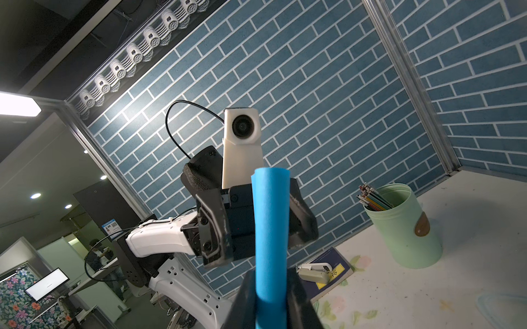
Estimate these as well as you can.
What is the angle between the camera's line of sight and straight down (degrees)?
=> 83
